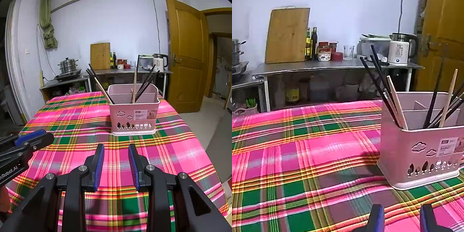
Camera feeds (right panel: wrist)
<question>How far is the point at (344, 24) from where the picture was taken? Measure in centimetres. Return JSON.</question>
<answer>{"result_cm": 166.6}</answer>
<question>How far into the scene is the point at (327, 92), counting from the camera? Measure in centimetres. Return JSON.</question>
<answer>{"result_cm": 171.6}</answer>
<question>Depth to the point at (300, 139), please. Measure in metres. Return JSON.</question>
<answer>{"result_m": 0.484}</answer>
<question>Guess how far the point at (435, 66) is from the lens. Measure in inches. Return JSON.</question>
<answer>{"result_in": 63.7}</answer>
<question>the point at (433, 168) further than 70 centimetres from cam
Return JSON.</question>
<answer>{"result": false}</answer>
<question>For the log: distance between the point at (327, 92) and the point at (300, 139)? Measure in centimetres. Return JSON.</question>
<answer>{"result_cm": 125.8}</answer>
